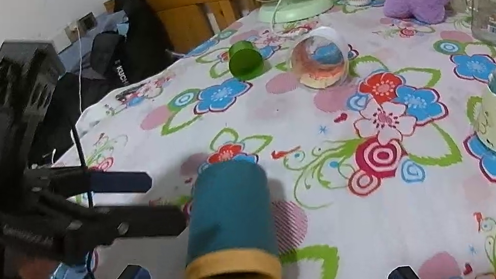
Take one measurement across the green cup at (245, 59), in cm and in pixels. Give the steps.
Physical span ≈ 5.2 cm
Edges: (228, 68), (260, 52)
Span in pixels = √((260 - 228)² + (68 - 52)²) = 36 px
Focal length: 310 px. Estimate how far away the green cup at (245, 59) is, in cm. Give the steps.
Depth = focal length × physical span / span in pixels = 310 × 5.2 / 36 = 44.8 cm
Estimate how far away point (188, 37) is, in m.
1.053
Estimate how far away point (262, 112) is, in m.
0.383
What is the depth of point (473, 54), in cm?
36.6
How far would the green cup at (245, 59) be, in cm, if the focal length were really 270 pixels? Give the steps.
Depth = focal length × physical span / span in pixels = 270 × 5.2 / 36 = 39.0 cm
